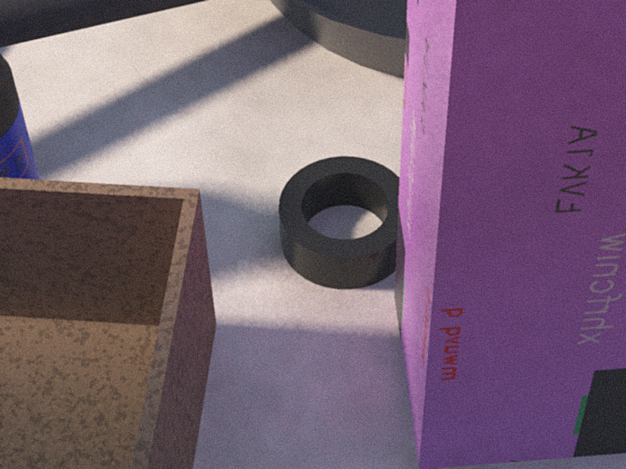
Prompt: depth of the spot at pixel x=602, y=117
Report lengths in cm.
Response: 34.1 centimeters

Prompt: Which one's further back, the spot at pixel x=87, y=108 or the spot at pixel x=577, y=321?
Response: The spot at pixel x=87, y=108

Prompt: Camera distance of the spot at pixel x=497, y=240, in cm?
Response: 37.6 centimeters

